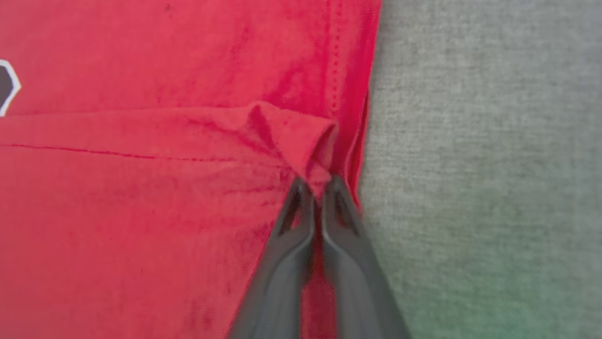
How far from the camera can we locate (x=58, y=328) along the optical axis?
115mm

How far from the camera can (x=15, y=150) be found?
130mm

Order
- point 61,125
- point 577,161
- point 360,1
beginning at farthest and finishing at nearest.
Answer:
point 61,125 → point 360,1 → point 577,161

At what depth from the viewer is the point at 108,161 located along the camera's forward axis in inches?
4.60

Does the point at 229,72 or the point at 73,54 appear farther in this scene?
the point at 73,54

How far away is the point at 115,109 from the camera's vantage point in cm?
12.2

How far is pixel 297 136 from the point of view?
0.10 m

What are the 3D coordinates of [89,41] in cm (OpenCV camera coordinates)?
(-8.3, -5.0, 13.4)

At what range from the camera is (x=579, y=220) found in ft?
0.27

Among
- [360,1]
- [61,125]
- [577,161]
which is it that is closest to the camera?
[577,161]

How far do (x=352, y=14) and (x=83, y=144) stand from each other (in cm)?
10.2

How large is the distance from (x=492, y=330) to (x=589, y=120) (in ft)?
0.20

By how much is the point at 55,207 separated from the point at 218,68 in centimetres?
7.6

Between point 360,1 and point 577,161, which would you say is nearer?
point 577,161

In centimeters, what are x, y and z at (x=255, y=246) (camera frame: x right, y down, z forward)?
(-1.3, 2.2, 9.9)

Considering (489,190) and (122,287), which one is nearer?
(489,190)

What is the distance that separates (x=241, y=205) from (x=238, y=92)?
0.119ft

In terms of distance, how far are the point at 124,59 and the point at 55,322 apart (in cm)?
9.5

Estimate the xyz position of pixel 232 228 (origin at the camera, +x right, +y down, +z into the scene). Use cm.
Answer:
(-2.0, 1.8, 10.2)

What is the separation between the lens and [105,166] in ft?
0.38

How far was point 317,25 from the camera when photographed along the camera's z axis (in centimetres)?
10.8

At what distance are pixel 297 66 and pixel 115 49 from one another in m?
0.07

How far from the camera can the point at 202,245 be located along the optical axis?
4.11 inches
